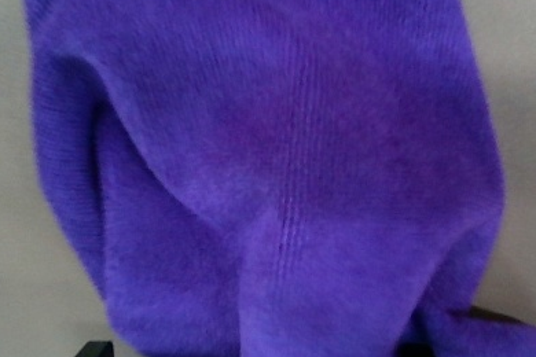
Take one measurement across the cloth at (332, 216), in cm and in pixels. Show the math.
True size ≈ 10.9 cm
Edge pixels: (111, 327), (494, 137)
Apparent size = sqrt((494 - 111)^2 + (327 - 137)^2) = 428 px
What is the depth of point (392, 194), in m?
0.117
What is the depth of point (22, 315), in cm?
15.7
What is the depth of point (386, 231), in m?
0.121
